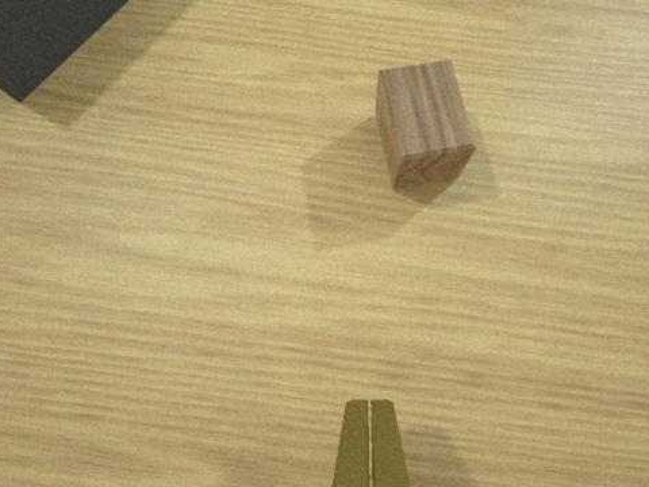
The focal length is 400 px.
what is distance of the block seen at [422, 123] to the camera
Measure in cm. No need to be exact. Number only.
16
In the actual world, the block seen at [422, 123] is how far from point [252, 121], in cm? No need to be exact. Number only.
9
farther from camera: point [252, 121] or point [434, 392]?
point [252, 121]
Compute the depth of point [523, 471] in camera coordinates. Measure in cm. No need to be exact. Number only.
15
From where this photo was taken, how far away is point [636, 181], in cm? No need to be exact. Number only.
18
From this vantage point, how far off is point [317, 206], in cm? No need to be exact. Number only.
18
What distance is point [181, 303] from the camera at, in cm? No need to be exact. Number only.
18
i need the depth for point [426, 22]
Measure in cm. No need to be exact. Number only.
21
